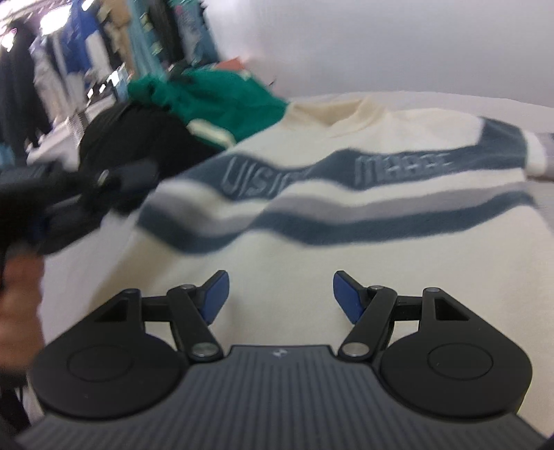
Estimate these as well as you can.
Operator: Quick one: depth of the point at pixel (312,225)? Roughly is fine.
Robot: That's 23 centimeters.
Operator: Is the spot at (459,294) set back farther from the camera than the spot at (382,122)?
Robot: nope
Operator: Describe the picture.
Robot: A black gripper is held over a cream garment with dark blue and grey stripes spread on a pale surface, with more clothes piled and hanging behind it.
Operator: How far from the spot at (113,108) is the point at pixel (312,225)? Roughly is fine.
Robot: Somewhere around 48 centimeters.
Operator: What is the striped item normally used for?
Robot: Wearing as clothing.
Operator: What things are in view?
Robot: A striped cream garment, green and black fabric, hanging clothes, a black gripper and part of a hand are in view.
